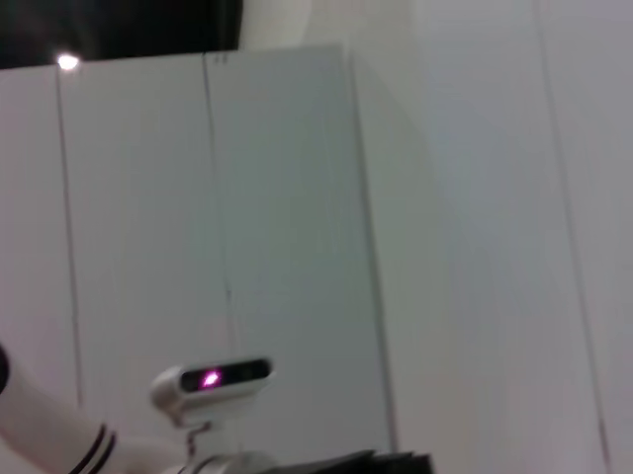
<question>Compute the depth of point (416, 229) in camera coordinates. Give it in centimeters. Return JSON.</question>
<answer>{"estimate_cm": 115.4}</answer>
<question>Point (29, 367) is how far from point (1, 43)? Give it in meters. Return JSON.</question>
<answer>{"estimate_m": 3.664}</answer>
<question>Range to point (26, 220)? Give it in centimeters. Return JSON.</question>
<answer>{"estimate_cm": 138.9}</answer>
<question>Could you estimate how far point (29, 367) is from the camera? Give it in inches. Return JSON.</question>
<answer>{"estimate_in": 53.3}</answer>
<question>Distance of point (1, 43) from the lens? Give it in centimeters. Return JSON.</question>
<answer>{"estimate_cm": 421.2}</answer>
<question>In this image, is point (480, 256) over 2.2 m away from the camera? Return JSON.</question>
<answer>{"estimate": false}</answer>
